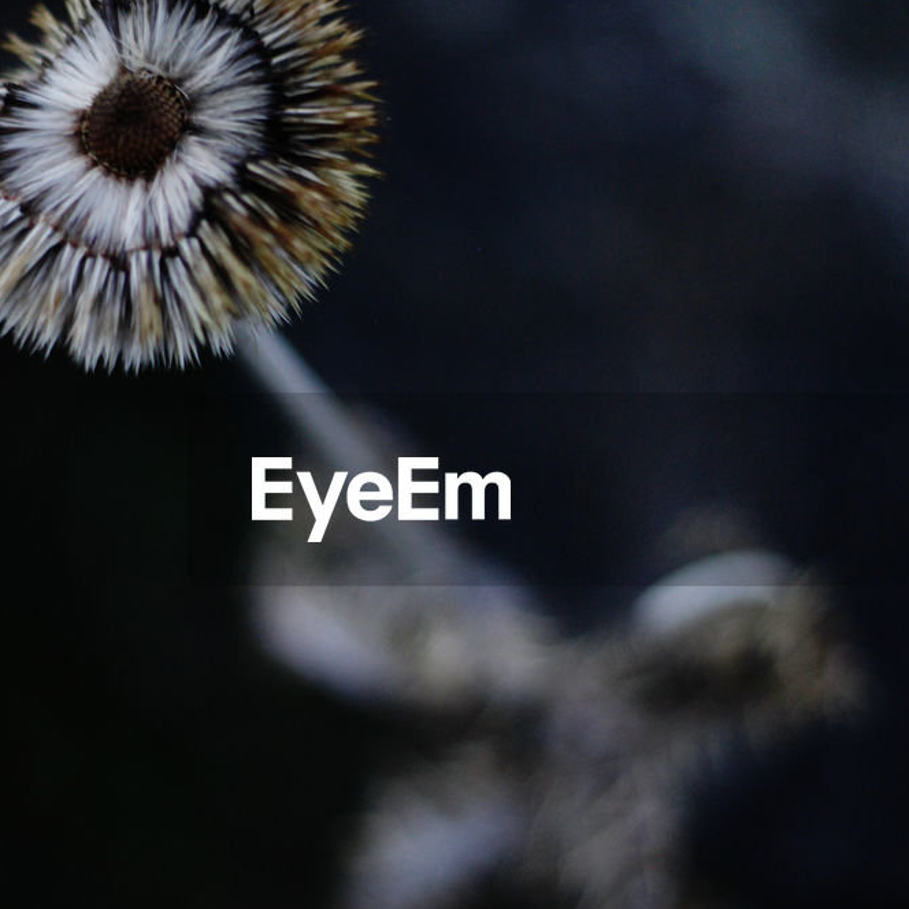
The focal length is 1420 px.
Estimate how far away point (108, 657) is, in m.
0.079
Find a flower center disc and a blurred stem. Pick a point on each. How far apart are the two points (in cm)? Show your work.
Flower center disc: pixel (133, 125), depth ≈ 7.5 cm
Blurred stem: pixel (353, 457), depth ≈ 7.9 cm
Offset in the image plane ≈ 2.1 cm
Depth offset = 7.9 - 7.5 = 0.4 cm
Distance = sqrt(offset in the image plane^2 + depth offset^2) = sqrt(2.1^2 + 0.4^2) = 2.1 cm
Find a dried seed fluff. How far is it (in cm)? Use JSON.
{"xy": [151, 156], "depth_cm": 7.5}
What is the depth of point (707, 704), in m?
0.078
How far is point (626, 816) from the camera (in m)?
0.078
